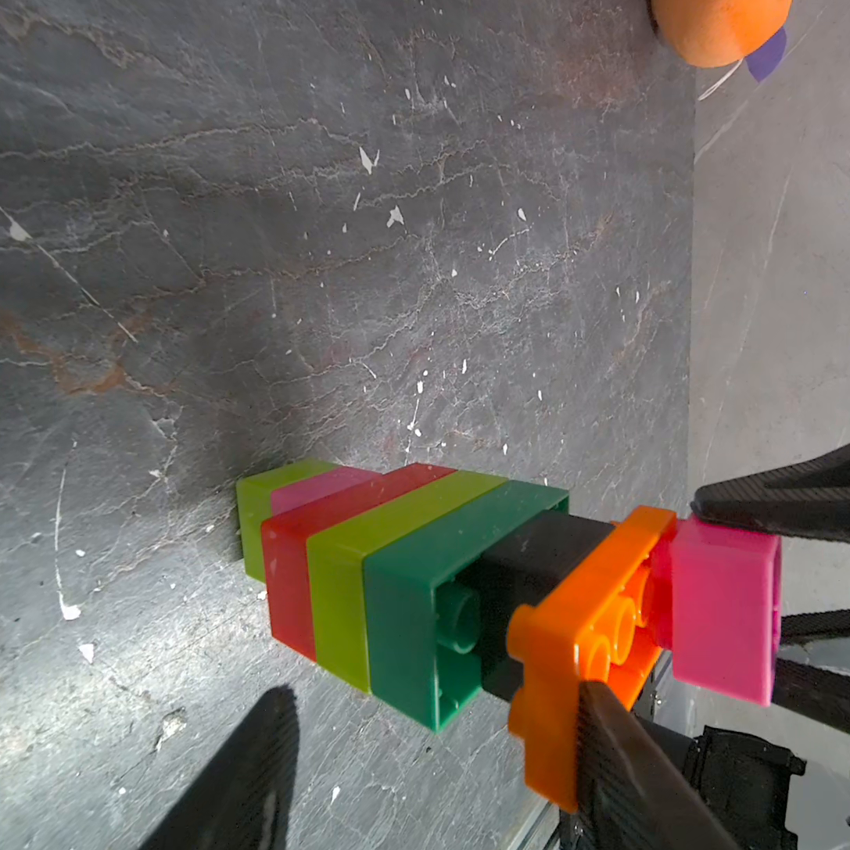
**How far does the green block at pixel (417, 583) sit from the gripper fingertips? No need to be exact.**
The fingertips are 1in from the green block at pixel (417, 583).

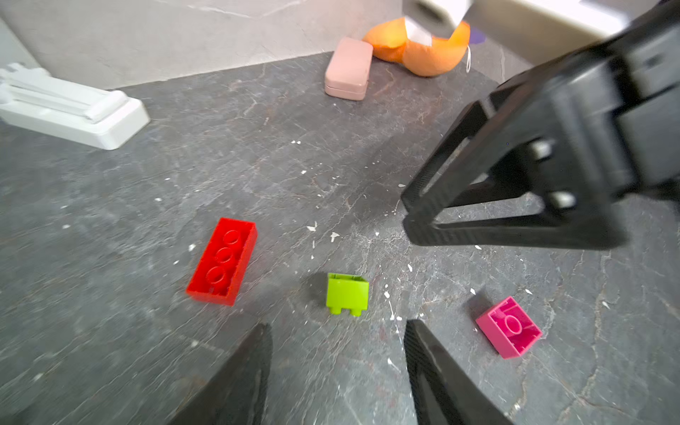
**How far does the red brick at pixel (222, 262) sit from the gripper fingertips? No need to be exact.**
The fingertips are 5in from the red brick at pixel (222, 262).

